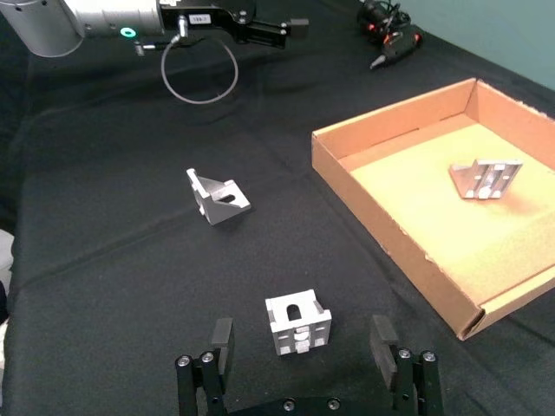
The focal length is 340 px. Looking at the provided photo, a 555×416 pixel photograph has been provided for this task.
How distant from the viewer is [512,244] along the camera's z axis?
267 mm

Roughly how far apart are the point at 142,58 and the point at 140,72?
4.5 cm

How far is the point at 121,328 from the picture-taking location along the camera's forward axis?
0.776 ft

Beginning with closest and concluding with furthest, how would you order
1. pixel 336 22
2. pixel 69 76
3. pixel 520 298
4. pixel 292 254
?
pixel 520 298
pixel 292 254
pixel 69 76
pixel 336 22

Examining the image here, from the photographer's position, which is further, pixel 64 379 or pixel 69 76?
pixel 69 76

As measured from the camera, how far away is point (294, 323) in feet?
0.629

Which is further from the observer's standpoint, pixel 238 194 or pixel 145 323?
pixel 238 194

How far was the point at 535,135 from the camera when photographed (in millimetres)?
326

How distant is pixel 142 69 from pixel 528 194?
1.652 ft

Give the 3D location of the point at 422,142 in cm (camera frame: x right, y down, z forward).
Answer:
(15.3, -7.0, 35.8)

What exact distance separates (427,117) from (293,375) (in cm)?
29.7

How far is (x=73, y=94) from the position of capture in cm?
46.1

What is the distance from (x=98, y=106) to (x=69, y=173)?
131mm

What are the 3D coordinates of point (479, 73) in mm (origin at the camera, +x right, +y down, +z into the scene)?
(267, -179, 445)

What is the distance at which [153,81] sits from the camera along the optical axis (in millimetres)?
473

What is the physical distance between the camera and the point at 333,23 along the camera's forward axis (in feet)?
1.895

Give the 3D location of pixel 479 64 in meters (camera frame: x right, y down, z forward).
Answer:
(0.275, -0.197, 0.460)

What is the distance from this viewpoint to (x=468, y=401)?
0.196m

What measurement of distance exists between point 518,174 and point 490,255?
0.110 metres

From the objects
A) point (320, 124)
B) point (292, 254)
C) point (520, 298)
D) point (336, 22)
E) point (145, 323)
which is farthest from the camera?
point (336, 22)

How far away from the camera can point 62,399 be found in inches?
8.17

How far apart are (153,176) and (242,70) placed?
0.229 meters
